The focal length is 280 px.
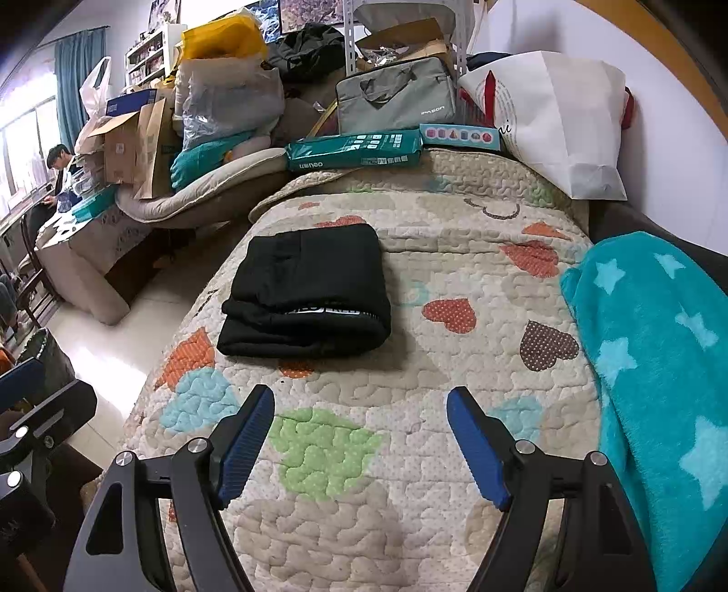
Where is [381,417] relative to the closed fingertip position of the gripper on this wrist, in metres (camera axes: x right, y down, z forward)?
(0.018, 0.054, 0.103)

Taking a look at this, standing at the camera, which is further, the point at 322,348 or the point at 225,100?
the point at 225,100

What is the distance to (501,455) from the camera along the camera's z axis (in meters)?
0.07

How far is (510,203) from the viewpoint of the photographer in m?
0.49

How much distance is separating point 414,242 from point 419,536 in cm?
37.3

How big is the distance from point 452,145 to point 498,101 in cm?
18.0

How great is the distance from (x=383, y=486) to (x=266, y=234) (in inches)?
17.62

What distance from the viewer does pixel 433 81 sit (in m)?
0.59

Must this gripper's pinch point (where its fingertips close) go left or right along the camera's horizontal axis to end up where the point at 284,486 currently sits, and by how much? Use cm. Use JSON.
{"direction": "left", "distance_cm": 6.1}

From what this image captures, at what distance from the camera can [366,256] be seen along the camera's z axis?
305 mm

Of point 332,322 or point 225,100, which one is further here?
point 225,100

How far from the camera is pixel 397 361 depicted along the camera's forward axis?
0.28 metres

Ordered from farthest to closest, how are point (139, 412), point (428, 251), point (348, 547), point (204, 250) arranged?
point (204, 250)
point (428, 251)
point (139, 412)
point (348, 547)

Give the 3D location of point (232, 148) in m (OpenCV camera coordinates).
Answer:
(-0.372, -0.484, 0.653)

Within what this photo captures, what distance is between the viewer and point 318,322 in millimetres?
255

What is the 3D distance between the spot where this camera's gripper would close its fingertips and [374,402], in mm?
123

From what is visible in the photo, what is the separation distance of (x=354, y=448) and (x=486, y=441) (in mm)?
158

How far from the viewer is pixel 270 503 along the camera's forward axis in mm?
174

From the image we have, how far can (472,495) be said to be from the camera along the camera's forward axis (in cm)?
17.0

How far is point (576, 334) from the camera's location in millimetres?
263

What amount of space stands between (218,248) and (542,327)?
1352 mm

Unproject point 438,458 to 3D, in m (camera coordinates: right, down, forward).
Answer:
(0.064, 0.117, 0.199)

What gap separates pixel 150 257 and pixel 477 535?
1451mm

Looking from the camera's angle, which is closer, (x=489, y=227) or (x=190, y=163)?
(x=489, y=227)

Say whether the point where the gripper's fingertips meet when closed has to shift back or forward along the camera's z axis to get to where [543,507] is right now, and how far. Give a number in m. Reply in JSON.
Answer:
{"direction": "back", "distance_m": 0.083}

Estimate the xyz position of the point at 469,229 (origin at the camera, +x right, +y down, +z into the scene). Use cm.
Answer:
(16.9, -12.9, 39.3)

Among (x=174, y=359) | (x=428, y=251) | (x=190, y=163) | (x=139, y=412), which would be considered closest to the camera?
(x=139, y=412)
